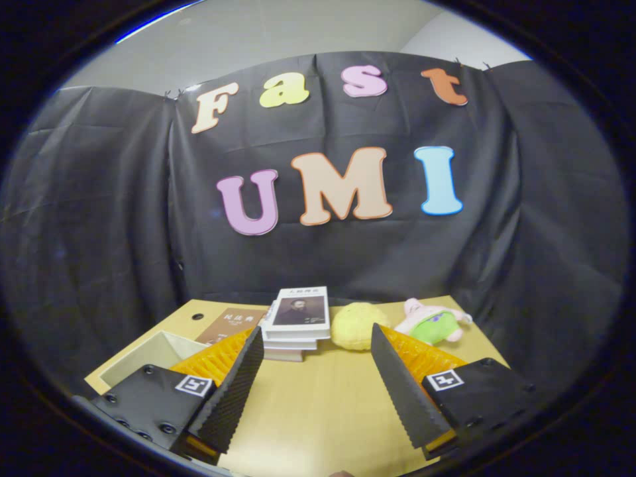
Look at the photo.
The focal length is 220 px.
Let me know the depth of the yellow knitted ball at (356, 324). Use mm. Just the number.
524
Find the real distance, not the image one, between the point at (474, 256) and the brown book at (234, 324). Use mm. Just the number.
990
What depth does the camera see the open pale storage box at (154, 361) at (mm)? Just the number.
330
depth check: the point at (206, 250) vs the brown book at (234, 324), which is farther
point at (206, 250)
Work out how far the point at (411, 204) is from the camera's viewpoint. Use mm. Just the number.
794
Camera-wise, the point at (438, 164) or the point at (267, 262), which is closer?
point at (438, 164)
